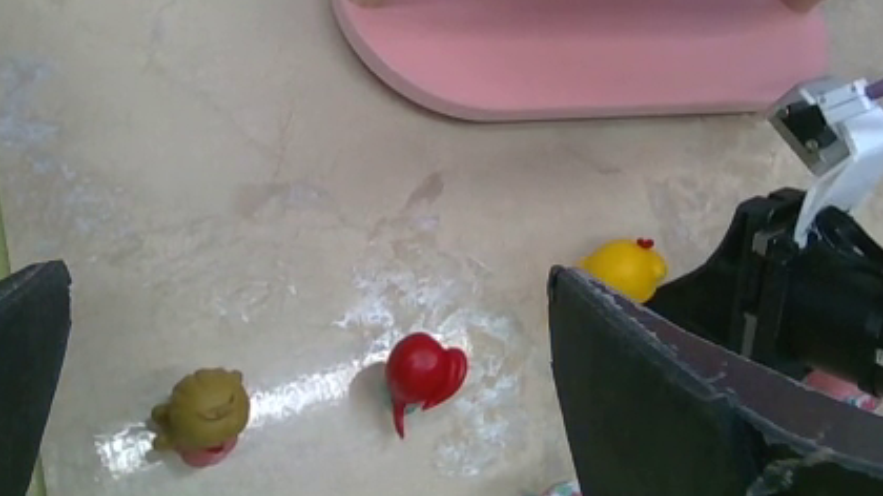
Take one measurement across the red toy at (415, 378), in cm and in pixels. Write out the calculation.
Physical size ≈ 3.2 cm
Endpoints: (392, 355), (440, 403)
Size in the image = sqrt((440 - 392)^2 + (403 - 355)^2) = 68 px
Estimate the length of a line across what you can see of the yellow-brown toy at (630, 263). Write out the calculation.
Physical size ≈ 3.5 cm
Endpoints: (601, 245), (658, 281)
Size in the image = sqrt((658 - 601)^2 + (281 - 245)^2) = 67 px
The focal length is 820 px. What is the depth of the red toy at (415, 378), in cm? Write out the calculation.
Depth = focal length * physical size / size in the image = 820 * 3.2 / 68 = 38.6 cm
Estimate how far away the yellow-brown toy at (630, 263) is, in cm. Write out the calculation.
Depth = focal length * physical size / size in the image = 820 * 3.5 / 67 = 42.8 cm
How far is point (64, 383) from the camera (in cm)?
38.6
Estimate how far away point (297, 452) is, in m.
0.402
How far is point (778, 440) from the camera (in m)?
0.072
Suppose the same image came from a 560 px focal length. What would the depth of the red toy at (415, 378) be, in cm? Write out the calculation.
Depth = focal length * physical size / size in the image = 560 * 3.2 / 68 = 26.4 cm
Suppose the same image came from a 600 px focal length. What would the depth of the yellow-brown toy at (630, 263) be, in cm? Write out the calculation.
Depth = focal length * physical size / size in the image = 600 * 3.5 / 67 = 31.3 cm
